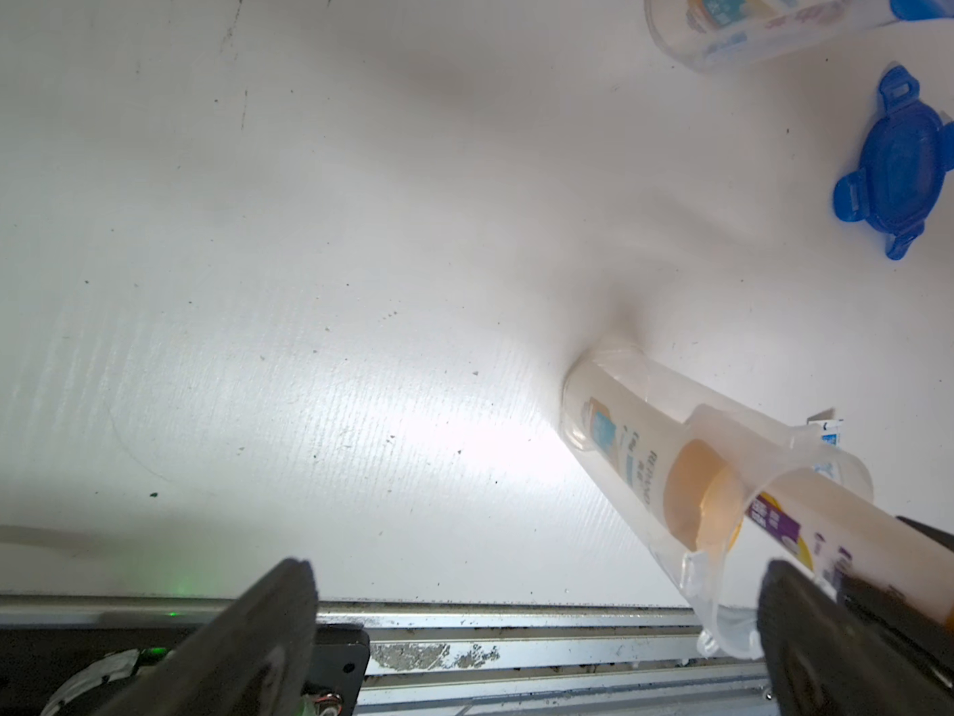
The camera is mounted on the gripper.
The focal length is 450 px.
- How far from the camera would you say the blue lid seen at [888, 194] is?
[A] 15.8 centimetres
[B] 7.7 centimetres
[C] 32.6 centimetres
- C
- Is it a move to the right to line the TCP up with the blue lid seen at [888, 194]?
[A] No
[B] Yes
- B
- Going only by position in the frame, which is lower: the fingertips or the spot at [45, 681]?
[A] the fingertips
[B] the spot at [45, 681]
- B
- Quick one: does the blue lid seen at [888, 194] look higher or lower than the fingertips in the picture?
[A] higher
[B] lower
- A
